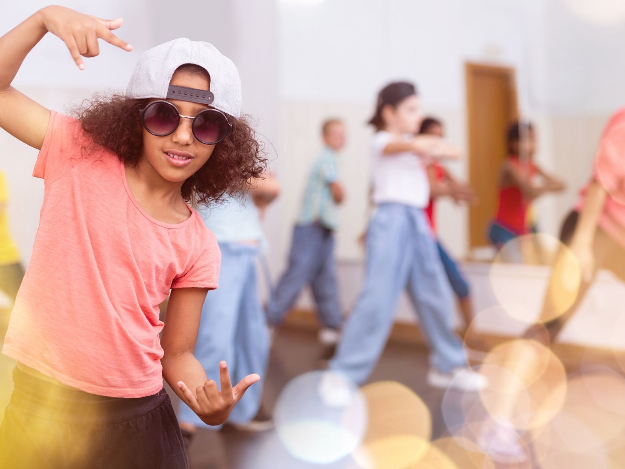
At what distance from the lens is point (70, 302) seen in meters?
1.08

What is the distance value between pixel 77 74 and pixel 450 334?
96.6 inches

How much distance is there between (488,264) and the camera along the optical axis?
4.76 m

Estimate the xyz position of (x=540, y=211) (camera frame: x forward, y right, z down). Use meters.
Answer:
(4.73, 1.73, -0.17)

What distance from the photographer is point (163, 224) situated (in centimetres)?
115

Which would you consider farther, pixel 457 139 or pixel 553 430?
pixel 457 139

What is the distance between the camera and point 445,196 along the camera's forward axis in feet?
14.3

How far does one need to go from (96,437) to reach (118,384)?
0.10 m

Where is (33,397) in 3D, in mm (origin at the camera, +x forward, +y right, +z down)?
(1086, -499, 291)

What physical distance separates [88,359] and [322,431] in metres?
1.99

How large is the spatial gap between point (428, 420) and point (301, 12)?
13.8ft

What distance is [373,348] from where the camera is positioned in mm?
3375

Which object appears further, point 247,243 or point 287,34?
point 287,34

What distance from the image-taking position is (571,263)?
2.82 meters

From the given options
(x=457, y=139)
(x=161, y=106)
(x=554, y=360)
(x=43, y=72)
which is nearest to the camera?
(x=161, y=106)

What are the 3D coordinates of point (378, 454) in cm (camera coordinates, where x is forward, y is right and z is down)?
(259, 28, 92)

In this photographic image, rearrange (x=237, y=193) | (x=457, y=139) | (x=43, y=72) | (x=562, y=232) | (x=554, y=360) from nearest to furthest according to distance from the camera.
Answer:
1. (x=237, y=193)
2. (x=43, y=72)
3. (x=562, y=232)
4. (x=554, y=360)
5. (x=457, y=139)

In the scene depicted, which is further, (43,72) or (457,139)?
(457,139)

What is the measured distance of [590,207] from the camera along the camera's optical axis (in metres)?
2.80

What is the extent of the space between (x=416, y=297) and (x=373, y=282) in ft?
1.09

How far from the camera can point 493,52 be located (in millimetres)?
5069

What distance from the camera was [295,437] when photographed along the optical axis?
2825 millimetres

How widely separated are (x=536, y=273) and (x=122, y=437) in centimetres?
390
